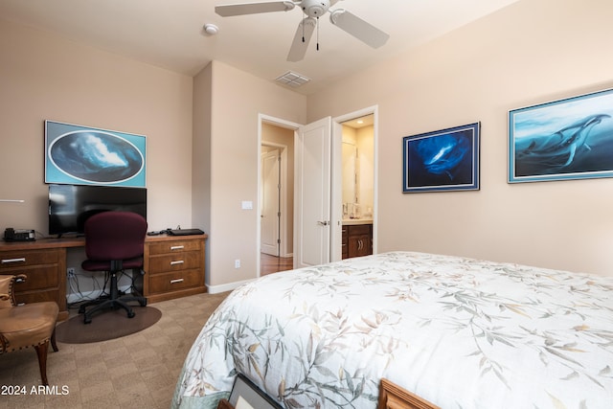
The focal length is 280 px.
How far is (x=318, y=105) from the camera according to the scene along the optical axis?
4.39 metres

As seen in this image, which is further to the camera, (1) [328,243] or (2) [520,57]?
(1) [328,243]

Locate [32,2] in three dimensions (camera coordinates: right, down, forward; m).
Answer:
(-2.47, -1.82, 2.55)

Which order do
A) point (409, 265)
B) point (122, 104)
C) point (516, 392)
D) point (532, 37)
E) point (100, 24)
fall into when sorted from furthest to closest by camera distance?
point (122, 104)
point (100, 24)
point (532, 37)
point (409, 265)
point (516, 392)

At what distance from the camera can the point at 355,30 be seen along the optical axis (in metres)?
2.08

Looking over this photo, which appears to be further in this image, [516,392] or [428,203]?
[428,203]

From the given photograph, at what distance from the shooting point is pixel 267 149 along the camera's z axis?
6.52 m

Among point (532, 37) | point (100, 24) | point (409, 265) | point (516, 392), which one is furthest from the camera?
point (100, 24)

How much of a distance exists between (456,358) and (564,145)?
2394 mm

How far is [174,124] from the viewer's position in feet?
12.8

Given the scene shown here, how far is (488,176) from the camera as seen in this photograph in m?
2.58

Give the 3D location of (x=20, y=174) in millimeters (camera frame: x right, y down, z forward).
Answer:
(-2929, -304, 2900)

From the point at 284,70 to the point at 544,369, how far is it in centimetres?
395

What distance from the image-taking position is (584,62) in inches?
83.5

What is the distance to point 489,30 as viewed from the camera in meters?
2.59

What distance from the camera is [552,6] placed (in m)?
2.25

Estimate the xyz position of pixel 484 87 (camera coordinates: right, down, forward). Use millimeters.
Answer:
(1642, -1080, 2617)

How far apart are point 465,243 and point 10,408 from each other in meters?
3.41

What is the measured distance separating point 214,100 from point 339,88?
173 centimetres

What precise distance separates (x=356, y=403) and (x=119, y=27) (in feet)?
12.4

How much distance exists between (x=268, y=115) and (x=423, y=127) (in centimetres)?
217

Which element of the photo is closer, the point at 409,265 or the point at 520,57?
the point at 409,265

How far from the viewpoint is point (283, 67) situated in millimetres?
3729
